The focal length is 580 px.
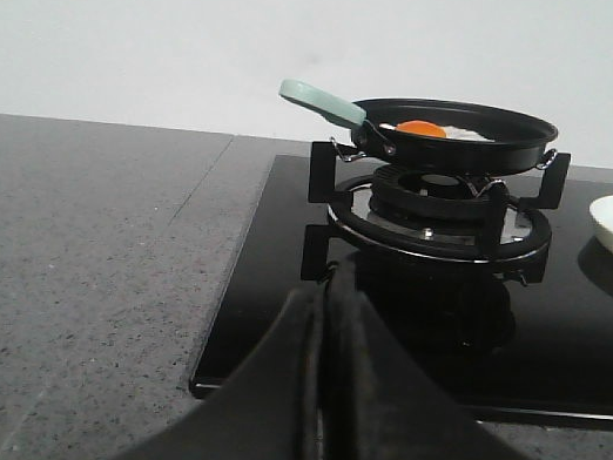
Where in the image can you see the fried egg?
[431,129]

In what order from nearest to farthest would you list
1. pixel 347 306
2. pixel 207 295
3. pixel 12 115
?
pixel 347 306 → pixel 207 295 → pixel 12 115

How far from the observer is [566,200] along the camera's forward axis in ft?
1.833

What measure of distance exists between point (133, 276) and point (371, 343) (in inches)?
11.42

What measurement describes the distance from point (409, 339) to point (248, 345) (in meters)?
0.084

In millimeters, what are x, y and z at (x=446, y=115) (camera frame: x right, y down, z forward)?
(126, -103, 511)

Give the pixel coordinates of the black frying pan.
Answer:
(456, 136)

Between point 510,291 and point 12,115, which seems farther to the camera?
point 12,115

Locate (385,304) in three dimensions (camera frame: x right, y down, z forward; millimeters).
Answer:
(46, 43, 338)

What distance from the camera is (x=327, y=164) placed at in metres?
0.441

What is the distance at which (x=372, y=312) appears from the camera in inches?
4.16

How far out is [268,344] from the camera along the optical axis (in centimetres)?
9.2

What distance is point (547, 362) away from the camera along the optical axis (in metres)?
0.293

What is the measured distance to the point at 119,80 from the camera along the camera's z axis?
70.2 cm

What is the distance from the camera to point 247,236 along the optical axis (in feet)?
1.383

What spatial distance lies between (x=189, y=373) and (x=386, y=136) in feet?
0.676

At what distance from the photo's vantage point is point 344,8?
2.169ft

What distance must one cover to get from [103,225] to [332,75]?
0.366m

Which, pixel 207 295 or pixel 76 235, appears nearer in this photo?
pixel 207 295

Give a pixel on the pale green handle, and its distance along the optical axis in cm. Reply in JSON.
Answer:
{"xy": [322, 100], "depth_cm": 34.7}
